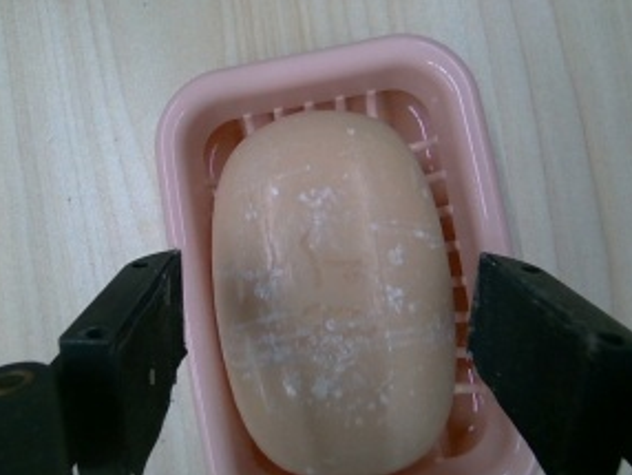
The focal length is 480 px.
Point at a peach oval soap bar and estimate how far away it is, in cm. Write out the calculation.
Location: (334, 290)
Endpoints: (217, 307), (448, 284)
Apparent size = sqrt((448 - 217)^2 + (307 - 284)^2) = 232 px
Physical size: about 5.5 cm
Distance from the camera = focal length * physical size / apparent size = 480 * 5.5 / 232 = 11.4 cm
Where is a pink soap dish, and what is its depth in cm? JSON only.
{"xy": [396, 78], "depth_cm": 12.4}
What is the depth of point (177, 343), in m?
0.099
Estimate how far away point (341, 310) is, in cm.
10.8
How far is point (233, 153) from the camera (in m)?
0.122
